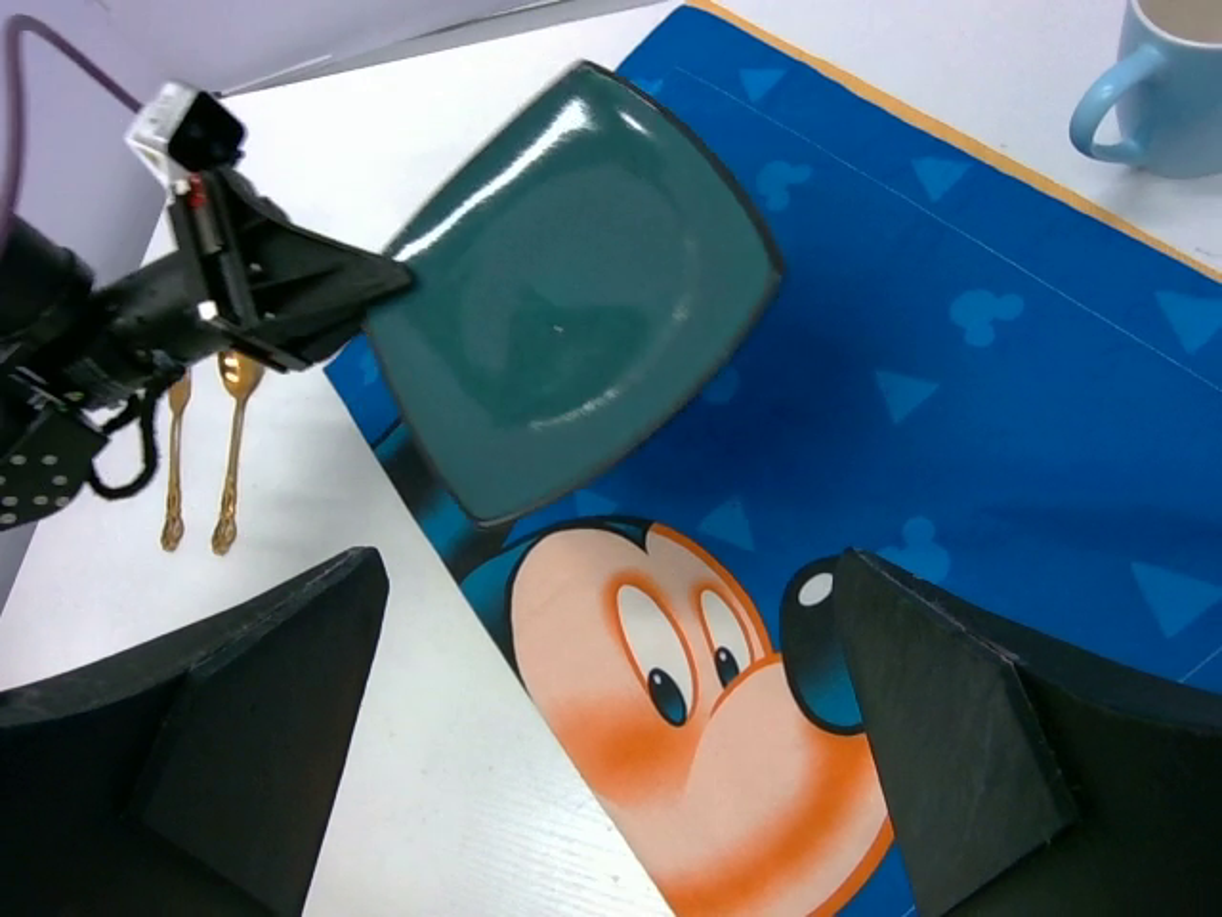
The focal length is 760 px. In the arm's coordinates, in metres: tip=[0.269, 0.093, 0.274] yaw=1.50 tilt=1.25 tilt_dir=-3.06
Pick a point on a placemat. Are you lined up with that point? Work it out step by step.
Placemat: pixel (974, 392)
Spot straight below the gripper: (833, 670)
Offset right in the picture ≈ 0.086 m
Offset up in the picture ≈ 0.137 m
Picture right, in the arm's axes = (cos(yaw), sin(yaw)) = (cos(1.50), sin(1.50)) = (0.071, 0.997)
Picture up, in the arm's axes = (-sin(yaw), cos(yaw)) = (-0.997, 0.071)
Move = offset right × picture right + offset up × picture up = 0.086 × (0.071, 0.997) + 0.137 × (-0.997, 0.071) = (-0.130, 0.095) m
New position = tip + move = (0.269, 0.093) + (-0.130, 0.095) = (0.139, 0.188) m
Length of the move = √((-0.130)² + 0.095²) = 0.161 m
Lined up (within 0.02 m)? 0.161 ≥ 0.02, so no
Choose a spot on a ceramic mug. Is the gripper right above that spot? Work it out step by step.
Ceramic mug: pixel (1165, 85)
Spot straight below the gripper: (833, 670)
Offset right in the picture ≈ 0.180 m
Offset up in the picture ≈ 0.237 m
Picture right, in the arm's axes = (cos(yaw), sin(yaw)) = (cos(1.50), sin(1.50)) = (0.071, 0.997)
Picture up, in the arm's axes = (-sin(yaw), cos(yaw)) = (-0.997, 0.071)
Move = offset right × picture right + offset up × picture up = 0.180 × (0.071, 0.997) + 0.237 × (-0.997, 0.071) = (-0.224, 0.196) m
New position = tip + move = (0.269, 0.093) + (-0.224, 0.196) = (0.045, 0.289) m
Length of the move = √((-0.224)² + 0.196²) = 0.298 m
Lined up (within 0.02 m)? 0.298 ≥ 0.02, so no
